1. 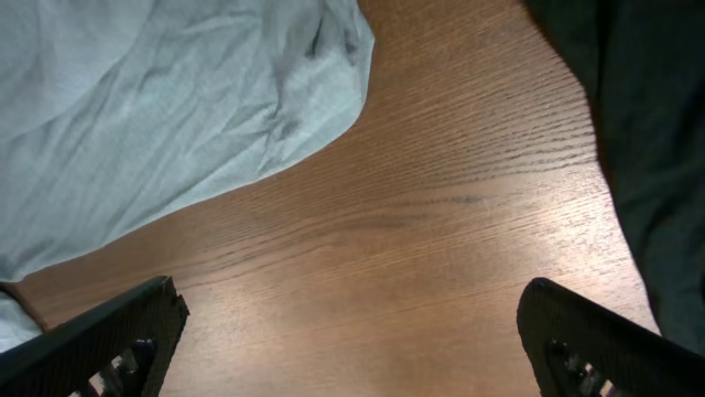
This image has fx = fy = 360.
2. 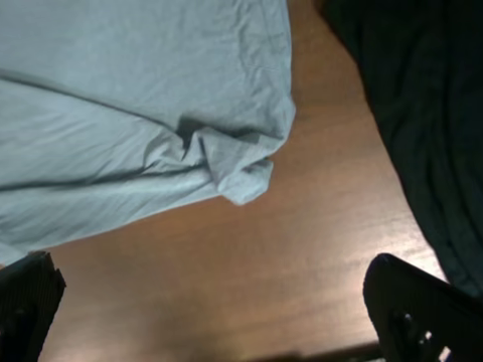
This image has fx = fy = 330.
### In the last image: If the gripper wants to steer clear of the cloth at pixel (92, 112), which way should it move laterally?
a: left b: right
b

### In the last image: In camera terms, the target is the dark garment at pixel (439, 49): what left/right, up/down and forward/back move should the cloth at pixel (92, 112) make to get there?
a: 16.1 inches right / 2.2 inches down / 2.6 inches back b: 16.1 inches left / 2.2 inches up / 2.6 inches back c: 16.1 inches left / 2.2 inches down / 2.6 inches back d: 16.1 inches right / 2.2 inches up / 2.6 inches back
d

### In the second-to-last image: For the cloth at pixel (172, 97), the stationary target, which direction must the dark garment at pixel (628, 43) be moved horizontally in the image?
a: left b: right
a

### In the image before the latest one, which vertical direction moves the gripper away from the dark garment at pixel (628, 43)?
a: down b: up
a

